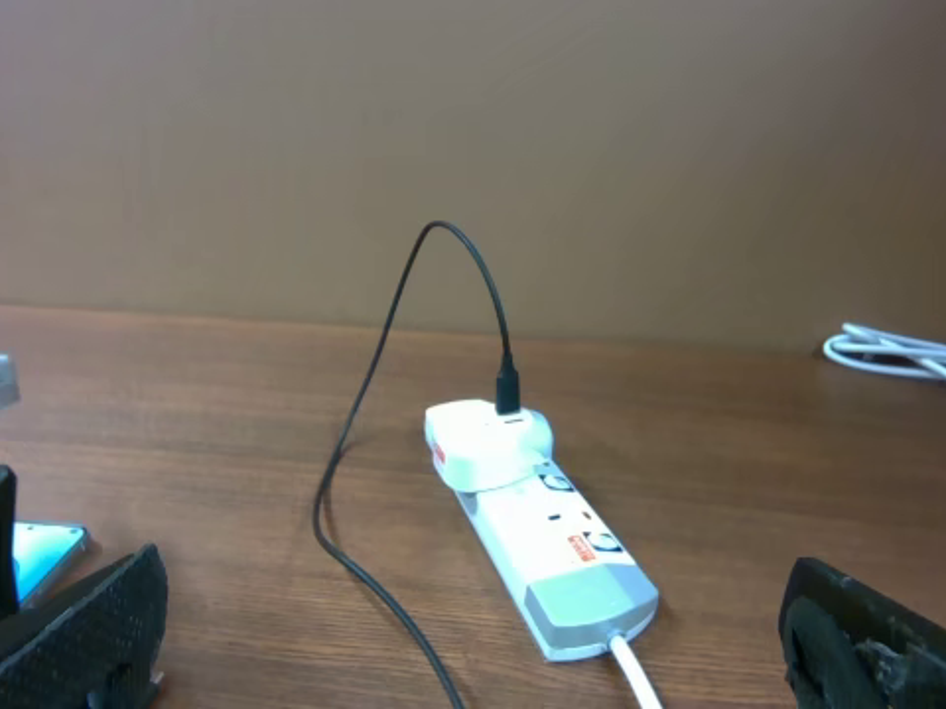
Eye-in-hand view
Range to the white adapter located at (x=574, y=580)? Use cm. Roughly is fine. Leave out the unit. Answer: 31
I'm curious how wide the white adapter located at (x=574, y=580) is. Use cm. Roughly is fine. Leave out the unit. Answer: 6
